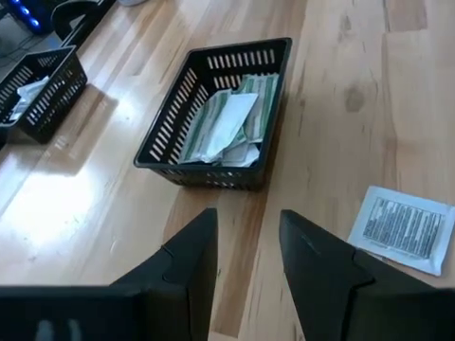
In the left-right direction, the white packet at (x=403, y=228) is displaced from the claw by 109 mm to the right.
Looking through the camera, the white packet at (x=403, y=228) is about 205 mm away.
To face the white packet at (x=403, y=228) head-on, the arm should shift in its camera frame down.
